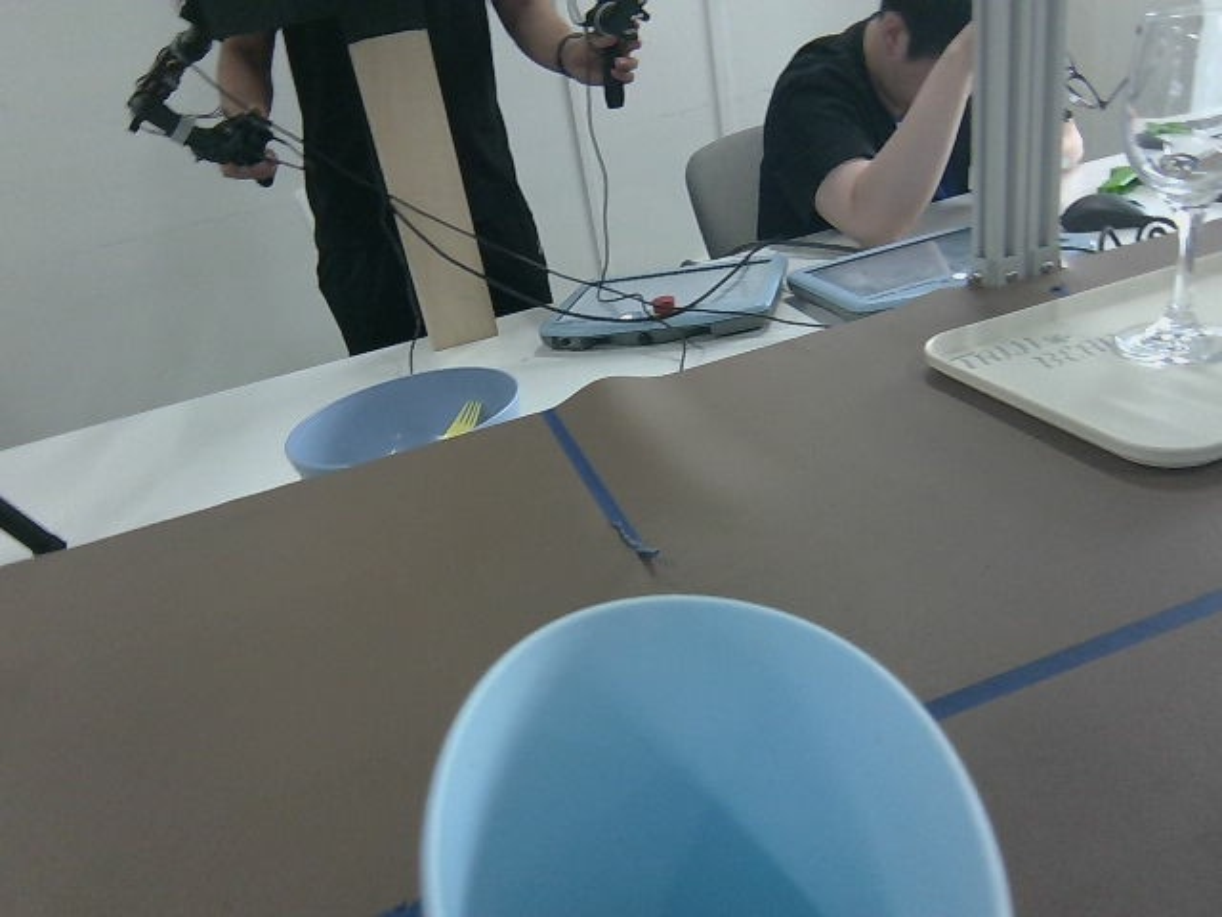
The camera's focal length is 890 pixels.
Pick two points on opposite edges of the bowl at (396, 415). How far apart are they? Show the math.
True span ≈ 19.7 cm
Opposite edges: (284, 450), (515, 380)
Span in pixels = sqrt((515 - 284)^2 + (450 - 380)^2) = 241 px
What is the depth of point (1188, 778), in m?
0.279
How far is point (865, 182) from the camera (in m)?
1.203
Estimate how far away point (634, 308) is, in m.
1.111
